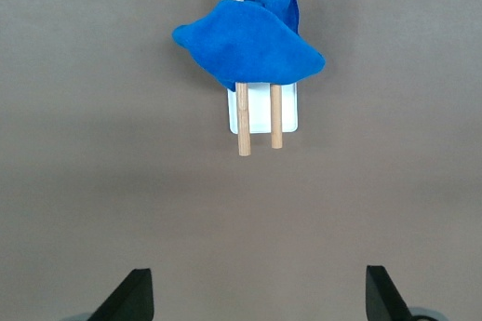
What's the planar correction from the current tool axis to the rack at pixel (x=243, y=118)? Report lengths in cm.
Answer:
3.9cm left; 6.0cm up
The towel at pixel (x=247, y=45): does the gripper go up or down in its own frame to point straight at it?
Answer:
up
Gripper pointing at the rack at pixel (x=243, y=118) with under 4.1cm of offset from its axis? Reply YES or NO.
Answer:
NO
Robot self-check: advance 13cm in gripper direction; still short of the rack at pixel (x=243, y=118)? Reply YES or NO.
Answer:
YES
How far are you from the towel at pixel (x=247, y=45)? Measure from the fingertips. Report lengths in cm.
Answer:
29.1cm
